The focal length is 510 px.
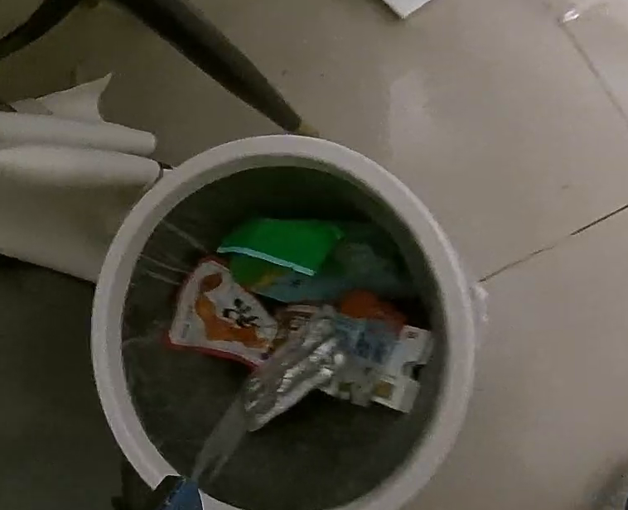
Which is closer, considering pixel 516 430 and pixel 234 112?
pixel 516 430

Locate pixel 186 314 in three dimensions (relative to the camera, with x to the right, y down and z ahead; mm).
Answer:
(-100, 44, 394)

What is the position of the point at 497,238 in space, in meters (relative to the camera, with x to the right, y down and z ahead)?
(0.186, -0.020, 0.502)

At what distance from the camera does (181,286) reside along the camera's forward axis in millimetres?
384

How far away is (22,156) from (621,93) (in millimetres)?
566

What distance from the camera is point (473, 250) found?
0.51 metres

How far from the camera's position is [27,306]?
1.491ft

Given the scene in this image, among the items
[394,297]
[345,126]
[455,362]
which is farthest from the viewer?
[345,126]

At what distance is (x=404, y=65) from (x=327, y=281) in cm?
29.3

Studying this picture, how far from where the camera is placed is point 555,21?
505 millimetres

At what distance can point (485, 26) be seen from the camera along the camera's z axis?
529 millimetres

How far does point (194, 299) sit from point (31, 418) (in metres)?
0.21

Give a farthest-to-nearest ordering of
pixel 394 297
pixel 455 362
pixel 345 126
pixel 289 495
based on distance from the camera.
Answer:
pixel 345 126 → pixel 394 297 → pixel 289 495 → pixel 455 362

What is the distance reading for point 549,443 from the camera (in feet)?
1.52

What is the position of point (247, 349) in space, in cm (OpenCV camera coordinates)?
(-5.9, 8.1, 44.2)

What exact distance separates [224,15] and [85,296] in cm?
39.6

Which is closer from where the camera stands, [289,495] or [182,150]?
[289,495]

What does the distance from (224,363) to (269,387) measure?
50 mm

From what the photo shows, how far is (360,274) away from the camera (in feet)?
1.30

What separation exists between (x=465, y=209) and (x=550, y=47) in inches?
8.61

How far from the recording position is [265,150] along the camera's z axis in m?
0.30

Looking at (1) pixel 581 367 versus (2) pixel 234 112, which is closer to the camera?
(1) pixel 581 367

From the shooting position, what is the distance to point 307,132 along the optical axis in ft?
1.83
